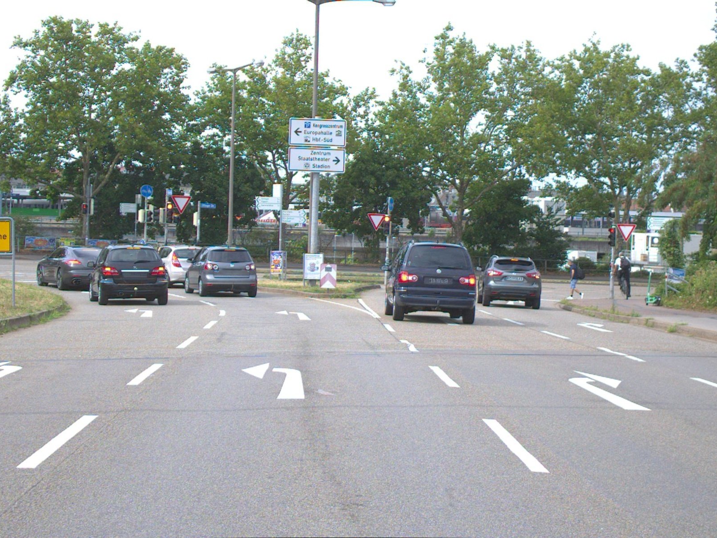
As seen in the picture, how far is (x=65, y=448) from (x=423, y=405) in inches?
168

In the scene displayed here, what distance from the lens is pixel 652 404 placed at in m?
15.3

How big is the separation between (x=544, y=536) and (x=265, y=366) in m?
10.8

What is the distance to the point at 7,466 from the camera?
9923 millimetres

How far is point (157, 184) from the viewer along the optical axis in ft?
244

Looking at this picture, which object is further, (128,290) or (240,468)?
(128,290)

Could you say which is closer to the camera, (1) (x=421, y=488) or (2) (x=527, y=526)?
(2) (x=527, y=526)

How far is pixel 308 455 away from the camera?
10623 mm

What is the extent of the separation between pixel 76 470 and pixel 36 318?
17684mm

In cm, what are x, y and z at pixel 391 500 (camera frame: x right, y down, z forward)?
(19, 133, 887)

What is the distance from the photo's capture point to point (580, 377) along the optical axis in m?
18.3

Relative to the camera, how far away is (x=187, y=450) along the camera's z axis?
1080 cm

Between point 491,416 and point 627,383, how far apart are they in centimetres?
483

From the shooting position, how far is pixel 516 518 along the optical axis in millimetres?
8530

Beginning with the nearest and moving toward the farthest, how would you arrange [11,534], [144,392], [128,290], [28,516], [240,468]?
1. [11,534]
2. [28,516]
3. [240,468]
4. [144,392]
5. [128,290]

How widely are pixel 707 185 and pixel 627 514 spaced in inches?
1384

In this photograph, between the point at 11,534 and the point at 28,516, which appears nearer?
the point at 11,534

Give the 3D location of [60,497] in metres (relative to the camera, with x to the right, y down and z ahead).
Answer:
(-1.70, 1.30, 8.76)

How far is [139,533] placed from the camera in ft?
25.6

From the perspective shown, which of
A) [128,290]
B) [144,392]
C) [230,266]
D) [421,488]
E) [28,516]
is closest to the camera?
[28,516]

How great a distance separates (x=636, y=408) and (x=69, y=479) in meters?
6.95

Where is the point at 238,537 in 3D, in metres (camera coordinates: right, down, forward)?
(-0.61, 1.34, 7.73)

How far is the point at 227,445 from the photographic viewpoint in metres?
11.1
